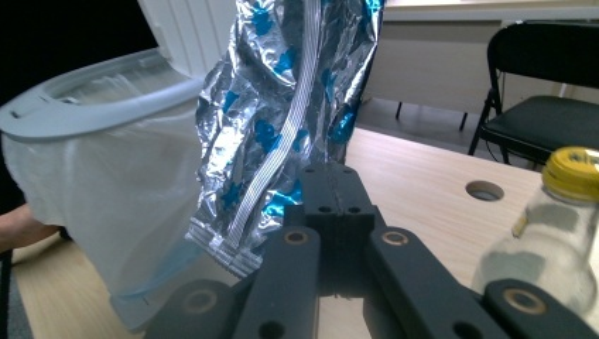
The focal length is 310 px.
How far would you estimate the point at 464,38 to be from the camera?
57.52 inches

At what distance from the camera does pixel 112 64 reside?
324 mm

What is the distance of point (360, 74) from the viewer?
125 millimetres

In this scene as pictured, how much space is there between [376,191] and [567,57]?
2.458 ft

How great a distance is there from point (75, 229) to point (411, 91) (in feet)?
5.977

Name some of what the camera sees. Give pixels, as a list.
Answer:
- bag (283, 120)

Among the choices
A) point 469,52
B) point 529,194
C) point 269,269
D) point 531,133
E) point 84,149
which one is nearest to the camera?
point 269,269

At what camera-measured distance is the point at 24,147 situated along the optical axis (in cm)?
18.8

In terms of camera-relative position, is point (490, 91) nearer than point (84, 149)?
No

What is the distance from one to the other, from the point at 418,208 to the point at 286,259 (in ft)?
1.375

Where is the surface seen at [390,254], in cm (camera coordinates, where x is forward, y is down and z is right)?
(6.5, 1.8, 1.9)

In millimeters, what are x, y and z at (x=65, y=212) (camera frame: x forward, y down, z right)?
(207, 30, -158)

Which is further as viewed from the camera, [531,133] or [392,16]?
[392,16]

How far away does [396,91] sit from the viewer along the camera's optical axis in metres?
1.836

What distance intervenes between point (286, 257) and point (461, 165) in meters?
0.528

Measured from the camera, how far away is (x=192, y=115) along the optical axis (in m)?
0.210

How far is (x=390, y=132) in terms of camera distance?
2.052 m

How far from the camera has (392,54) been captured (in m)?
1.739
